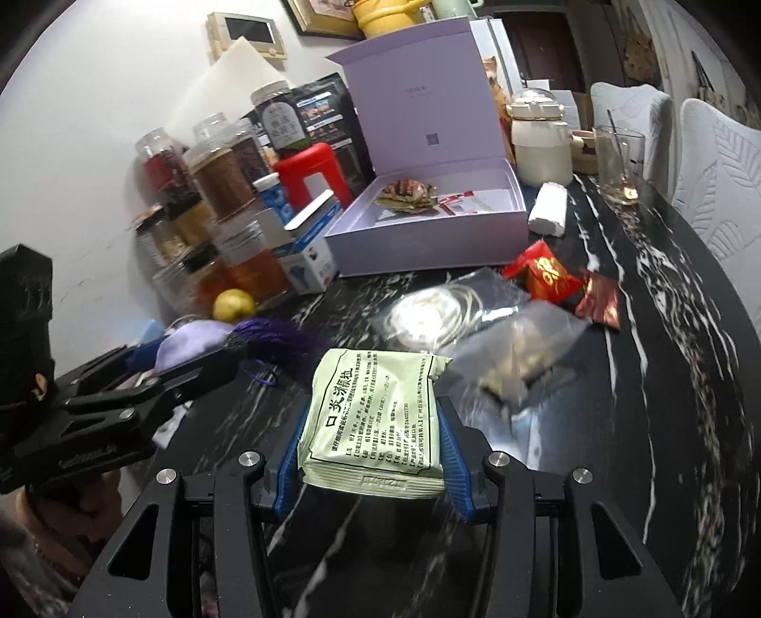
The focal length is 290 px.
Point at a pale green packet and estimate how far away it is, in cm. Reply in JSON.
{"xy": [368, 439], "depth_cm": 9.4}
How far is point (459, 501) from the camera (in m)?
0.074
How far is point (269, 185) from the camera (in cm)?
31.2
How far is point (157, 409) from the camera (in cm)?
9.4
